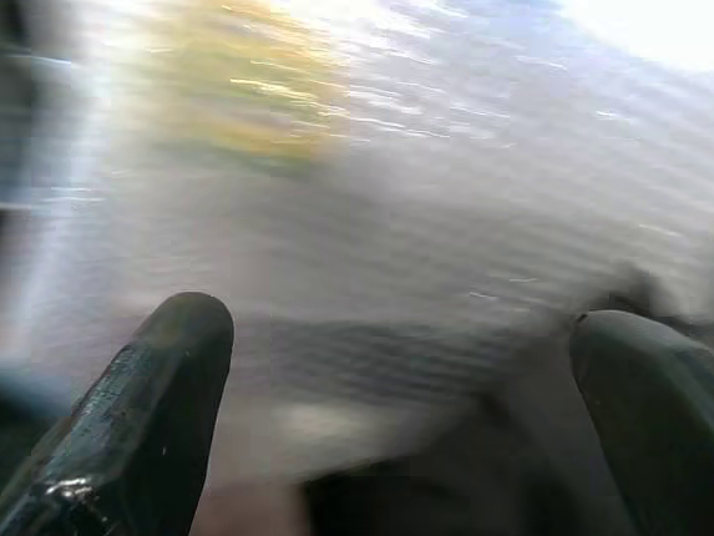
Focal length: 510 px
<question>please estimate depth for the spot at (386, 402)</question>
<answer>Maybe 279 mm.</answer>
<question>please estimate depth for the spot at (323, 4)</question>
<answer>Maybe 173 mm.</answer>
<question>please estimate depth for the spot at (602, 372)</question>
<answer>Maybe 92 mm.</answer>
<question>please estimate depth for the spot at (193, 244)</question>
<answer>Maybe 211 mm.</answer>
